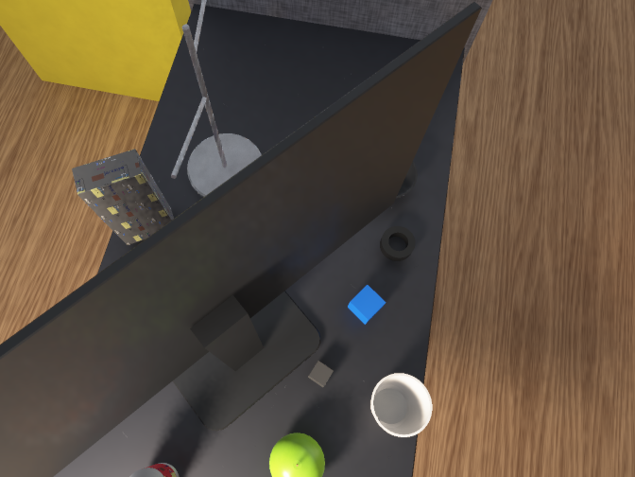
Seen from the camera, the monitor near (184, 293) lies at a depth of 41.4 cm.
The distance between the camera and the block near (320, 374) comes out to 73.5 cm.
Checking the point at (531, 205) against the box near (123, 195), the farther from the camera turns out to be the point at (531, 205).
